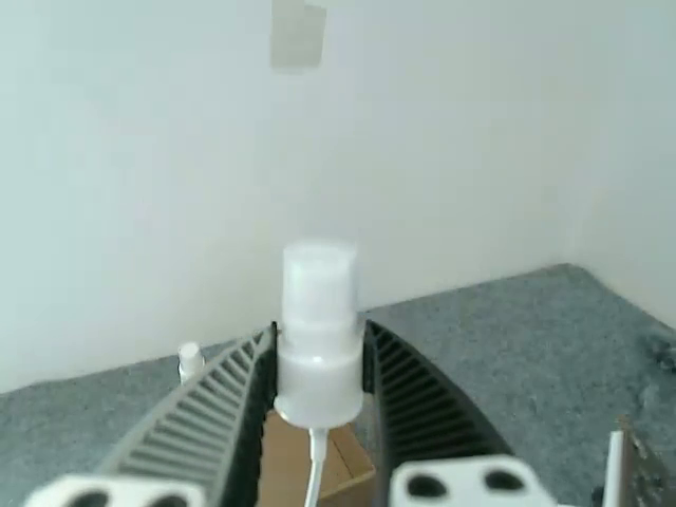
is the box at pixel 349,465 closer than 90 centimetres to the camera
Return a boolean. True
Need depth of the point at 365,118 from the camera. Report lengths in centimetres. 55.7 centimetres from the camera.
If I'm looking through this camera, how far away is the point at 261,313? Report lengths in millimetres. Approximately 642 millimetres.
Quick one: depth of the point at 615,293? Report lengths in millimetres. It's about 788 millimetres away.
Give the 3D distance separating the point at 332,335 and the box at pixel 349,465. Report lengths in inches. Just about 15.5 inches.
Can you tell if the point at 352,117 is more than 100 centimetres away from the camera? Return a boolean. False
